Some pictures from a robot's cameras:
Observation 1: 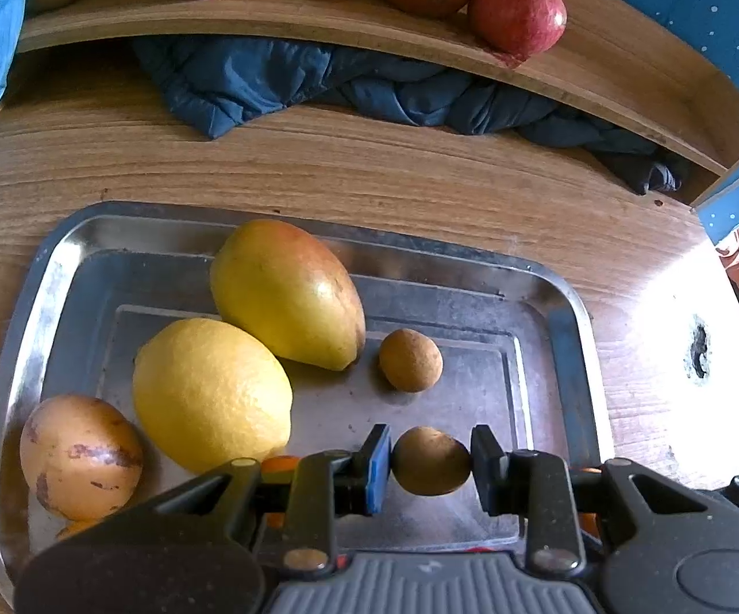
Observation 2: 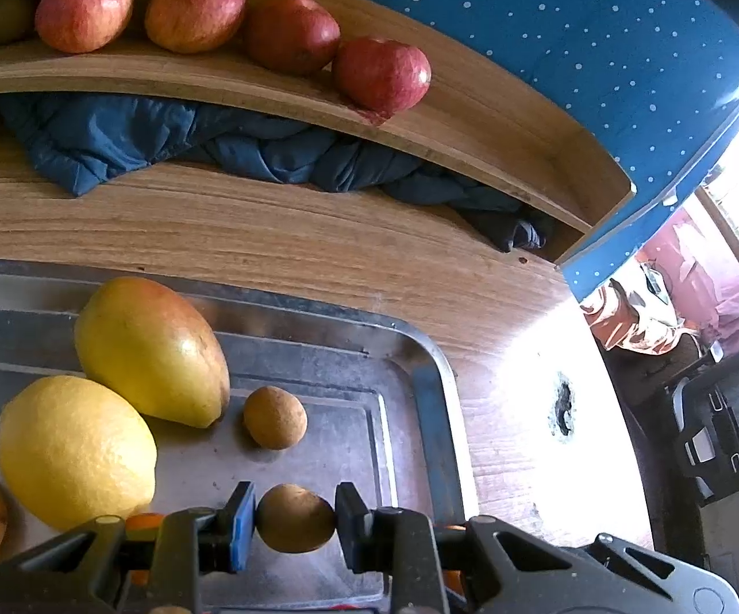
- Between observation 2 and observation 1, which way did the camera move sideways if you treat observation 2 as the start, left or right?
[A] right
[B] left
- B
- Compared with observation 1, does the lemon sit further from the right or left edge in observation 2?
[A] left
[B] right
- B
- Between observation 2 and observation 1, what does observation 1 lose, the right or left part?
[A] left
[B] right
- B
